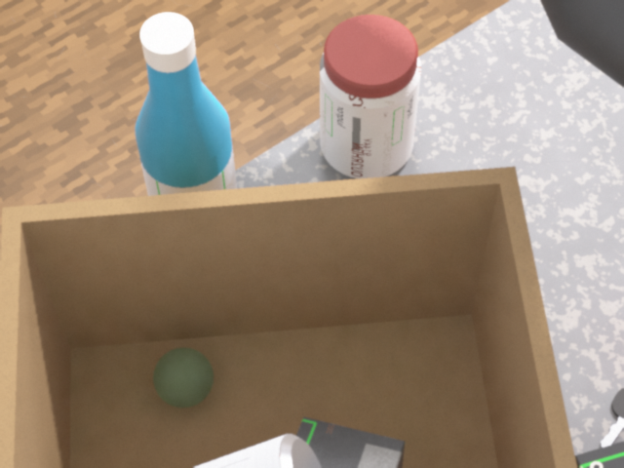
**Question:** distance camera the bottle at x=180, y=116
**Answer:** 0.770 meters

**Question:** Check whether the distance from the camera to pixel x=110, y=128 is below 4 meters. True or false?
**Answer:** true

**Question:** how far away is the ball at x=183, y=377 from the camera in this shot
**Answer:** 0.828 meters

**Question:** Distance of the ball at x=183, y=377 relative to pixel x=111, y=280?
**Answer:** 0.080 meters

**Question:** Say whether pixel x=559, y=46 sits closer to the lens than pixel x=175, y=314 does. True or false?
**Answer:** false

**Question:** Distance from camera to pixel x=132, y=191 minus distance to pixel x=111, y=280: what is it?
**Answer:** 1.167 meters

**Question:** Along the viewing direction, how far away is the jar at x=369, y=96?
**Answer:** 0.863 meters

